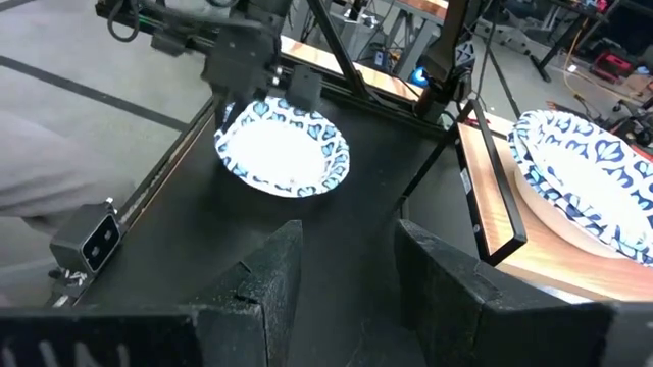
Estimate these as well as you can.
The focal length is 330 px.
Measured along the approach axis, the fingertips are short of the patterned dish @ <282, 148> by 38.8cm.
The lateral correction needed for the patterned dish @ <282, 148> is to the left.
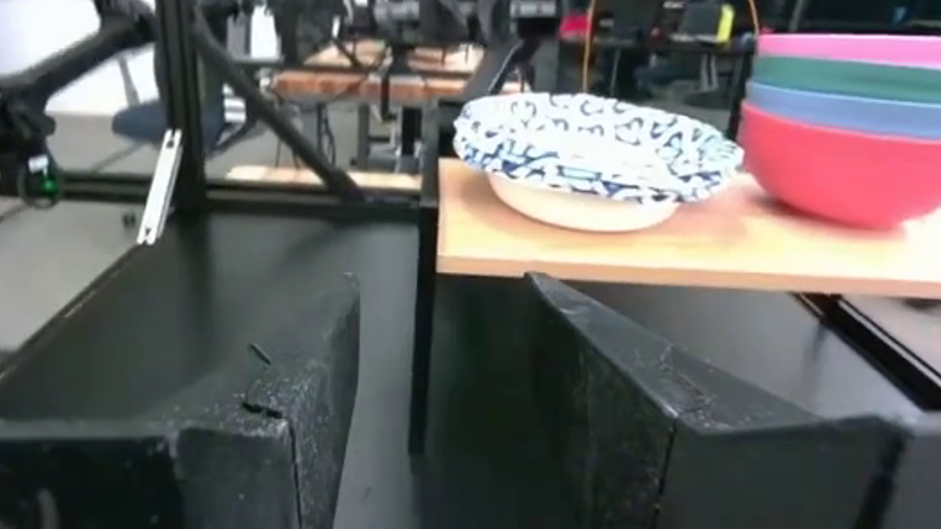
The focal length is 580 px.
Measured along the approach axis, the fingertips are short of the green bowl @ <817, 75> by 29.3cm.
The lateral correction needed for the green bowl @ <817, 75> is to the right.
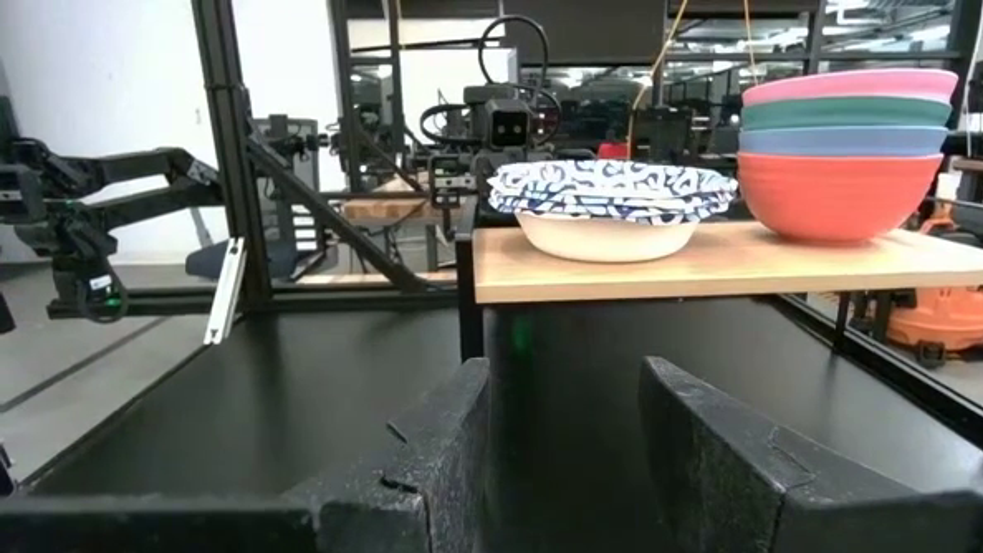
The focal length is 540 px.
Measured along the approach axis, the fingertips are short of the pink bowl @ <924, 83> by 29.1cm.
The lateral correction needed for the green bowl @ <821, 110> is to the right.
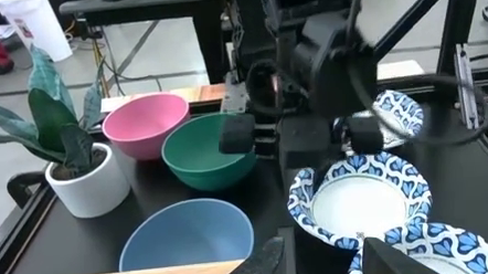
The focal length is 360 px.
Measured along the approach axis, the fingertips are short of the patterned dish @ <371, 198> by 38.1cm.
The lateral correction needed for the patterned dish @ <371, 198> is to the right.
